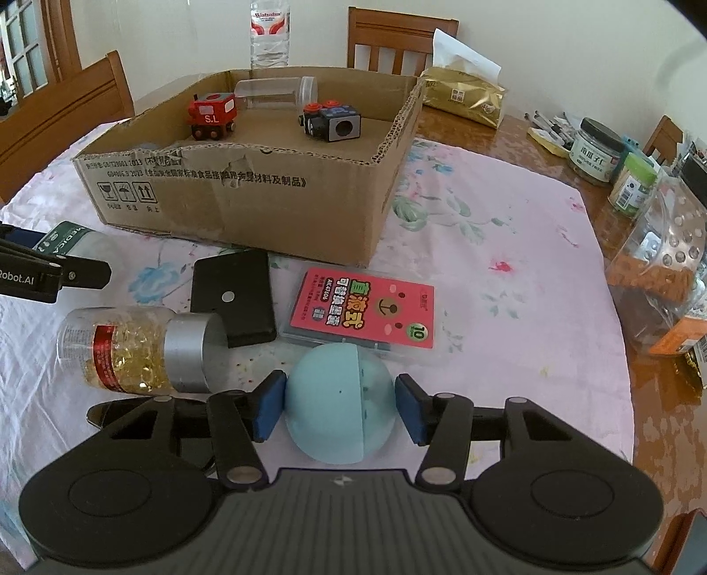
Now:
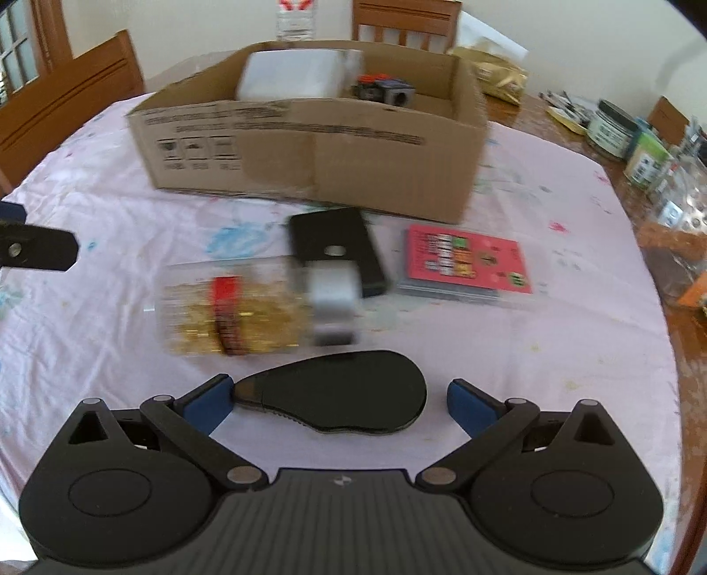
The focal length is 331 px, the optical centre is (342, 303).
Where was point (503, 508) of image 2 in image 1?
on the gripper
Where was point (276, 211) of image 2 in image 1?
[192, 252]
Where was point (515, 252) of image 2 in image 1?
[425, 298]
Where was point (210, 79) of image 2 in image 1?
[162, 114]
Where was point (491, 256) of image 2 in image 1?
[391, 304]
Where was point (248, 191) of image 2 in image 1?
[172, 232]
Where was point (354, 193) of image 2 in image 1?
[256, 236]
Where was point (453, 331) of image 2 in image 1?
hidden
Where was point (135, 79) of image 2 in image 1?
[123, 100]
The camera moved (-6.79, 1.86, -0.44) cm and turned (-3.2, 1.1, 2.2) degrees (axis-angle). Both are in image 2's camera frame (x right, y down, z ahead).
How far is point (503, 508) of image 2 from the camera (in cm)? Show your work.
Match in image 1: it moves with the camera, so can't triangulate
Depth by eye ≈ 4.4 cm
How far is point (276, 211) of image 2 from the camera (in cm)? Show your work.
Match in image 1: (192, 252)
Lens distortion: too large to triangulate
Depth by eye ≈ 21.8 cm
